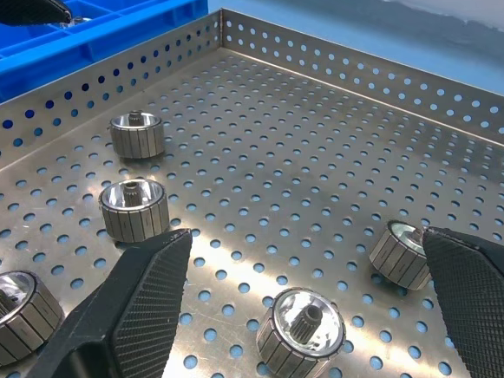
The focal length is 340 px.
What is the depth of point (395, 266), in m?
0.195
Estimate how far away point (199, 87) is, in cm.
35.5
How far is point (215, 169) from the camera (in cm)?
26.9
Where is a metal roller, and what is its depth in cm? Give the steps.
Location: (134, 205)
Opposite edges: (104, 218), (166, 202)
Apparent size = √((166 - 104)² + (218 - 202)²) = 64 px
Real size ≈ 3.6 cm
Depth = focal length · real size / apparent size = 340 · 3.6 / 64 = 19.1 cm
